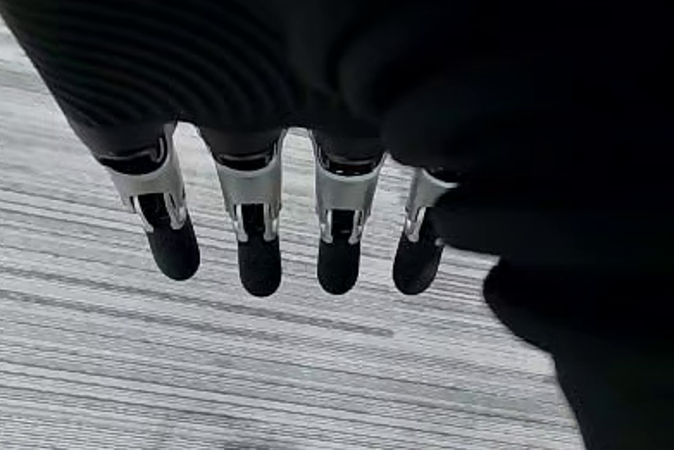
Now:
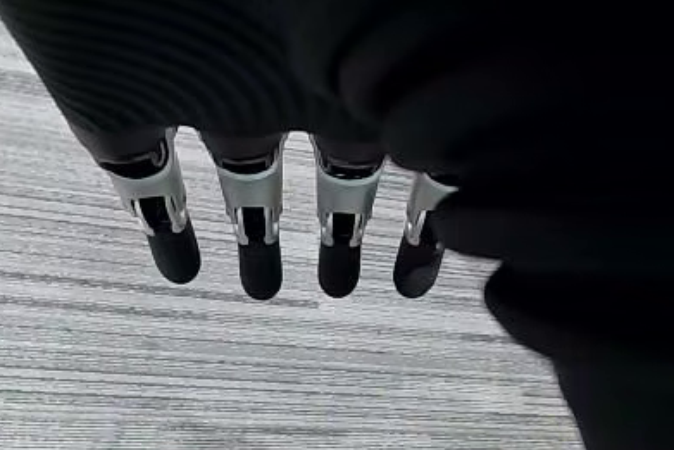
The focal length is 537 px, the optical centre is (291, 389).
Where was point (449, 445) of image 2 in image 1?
out of view
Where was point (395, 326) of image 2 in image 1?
[473, 362]
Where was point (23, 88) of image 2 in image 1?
hidden
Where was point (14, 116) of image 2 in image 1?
hidden
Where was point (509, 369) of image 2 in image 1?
hidden
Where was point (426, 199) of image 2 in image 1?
on the gripper
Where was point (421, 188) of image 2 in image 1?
on the gripper
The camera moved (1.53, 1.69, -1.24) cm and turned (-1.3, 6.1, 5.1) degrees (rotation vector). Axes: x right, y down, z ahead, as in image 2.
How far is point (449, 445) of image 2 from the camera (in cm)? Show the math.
Same point in image 1: out of view, so can't triangulate
Depth by eye ≈ 63.2 cm
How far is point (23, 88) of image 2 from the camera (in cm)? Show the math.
Same point in image 1: hidden, so can't triangulate
Depth by eye ≈ 66.5 cm
